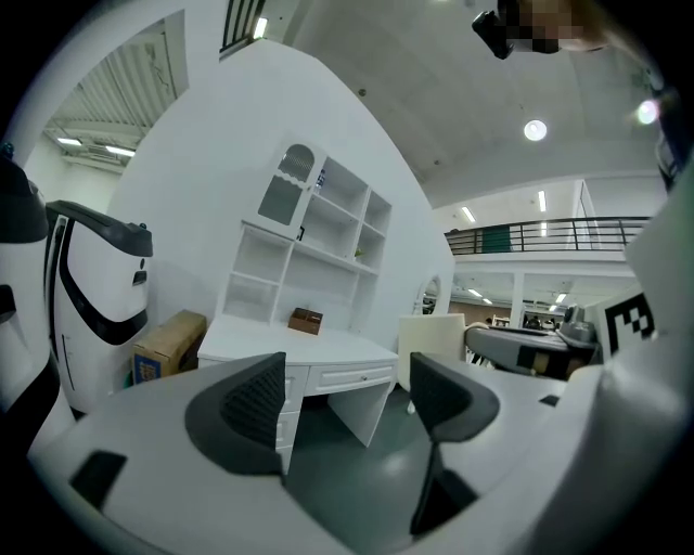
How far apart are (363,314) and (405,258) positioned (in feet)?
2.843

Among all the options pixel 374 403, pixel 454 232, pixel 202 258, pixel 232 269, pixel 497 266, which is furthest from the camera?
pixel 454 232

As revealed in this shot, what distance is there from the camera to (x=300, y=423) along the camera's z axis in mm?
980

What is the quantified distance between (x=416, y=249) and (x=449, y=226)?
15.814ft

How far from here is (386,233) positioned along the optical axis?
4.260ft

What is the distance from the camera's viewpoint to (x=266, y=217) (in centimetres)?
76.5

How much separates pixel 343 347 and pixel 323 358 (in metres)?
0.240

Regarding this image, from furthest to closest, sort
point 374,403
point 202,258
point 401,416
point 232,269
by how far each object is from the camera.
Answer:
point 401,416
point 374,403
point 202,258
point 232,269

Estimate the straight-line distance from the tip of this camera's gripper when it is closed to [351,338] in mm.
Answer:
1078

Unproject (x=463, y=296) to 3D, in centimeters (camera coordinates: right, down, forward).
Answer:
(438.8, 77.5, 549.2)

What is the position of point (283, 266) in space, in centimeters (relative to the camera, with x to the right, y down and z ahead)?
(-36.5, -5.7, 88.2)

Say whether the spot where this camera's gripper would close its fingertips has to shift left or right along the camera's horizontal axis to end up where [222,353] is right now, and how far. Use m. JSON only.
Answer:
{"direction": "left", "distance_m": 0.402}

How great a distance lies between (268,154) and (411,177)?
5.595ft

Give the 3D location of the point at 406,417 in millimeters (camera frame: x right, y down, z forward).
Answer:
(611, 1511, 1368)

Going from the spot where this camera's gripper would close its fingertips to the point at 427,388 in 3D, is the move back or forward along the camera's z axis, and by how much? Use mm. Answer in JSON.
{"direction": "back", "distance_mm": 44}

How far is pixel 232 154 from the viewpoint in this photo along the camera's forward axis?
2.843 feet

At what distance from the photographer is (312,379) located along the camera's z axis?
1.926 feet

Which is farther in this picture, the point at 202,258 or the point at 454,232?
the point at 454,232

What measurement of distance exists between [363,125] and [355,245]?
1.517 meters

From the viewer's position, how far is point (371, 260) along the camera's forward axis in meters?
1.356

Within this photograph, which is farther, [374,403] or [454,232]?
[454,232]

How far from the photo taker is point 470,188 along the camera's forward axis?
3.906m

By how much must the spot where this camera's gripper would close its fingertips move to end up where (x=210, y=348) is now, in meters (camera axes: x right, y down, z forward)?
(-0.449, 0.179, 0.299)

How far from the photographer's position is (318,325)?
97.9 cm

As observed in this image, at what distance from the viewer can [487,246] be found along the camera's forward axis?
12.312ft

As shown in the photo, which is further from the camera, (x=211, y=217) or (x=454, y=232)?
(x=454, y=232)

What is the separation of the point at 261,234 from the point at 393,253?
1.258 metres
